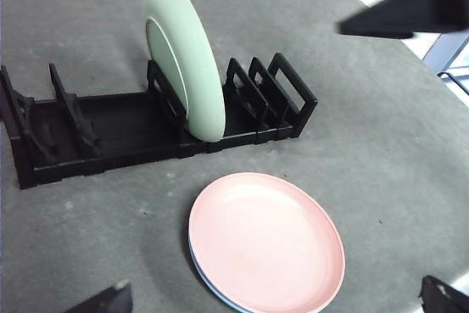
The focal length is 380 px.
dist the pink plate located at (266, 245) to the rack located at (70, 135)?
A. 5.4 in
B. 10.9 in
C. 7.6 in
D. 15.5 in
B. 10.9 in
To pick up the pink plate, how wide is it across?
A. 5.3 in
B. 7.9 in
B. 7.9 in
